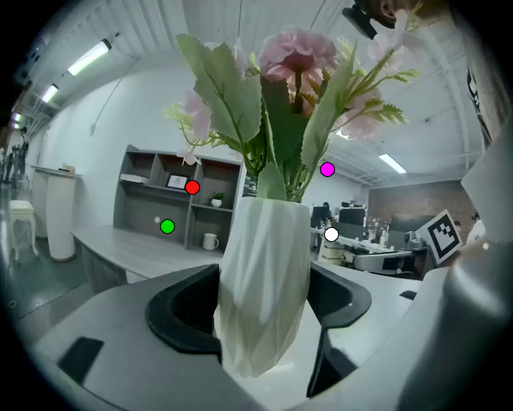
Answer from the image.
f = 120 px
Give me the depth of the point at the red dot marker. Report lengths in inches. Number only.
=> 25.4
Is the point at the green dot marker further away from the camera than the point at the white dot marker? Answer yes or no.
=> no
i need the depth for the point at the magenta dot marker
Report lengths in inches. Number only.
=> 138.6
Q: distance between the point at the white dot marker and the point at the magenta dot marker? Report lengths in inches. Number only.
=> 87.6
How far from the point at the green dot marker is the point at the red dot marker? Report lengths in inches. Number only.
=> 15.0
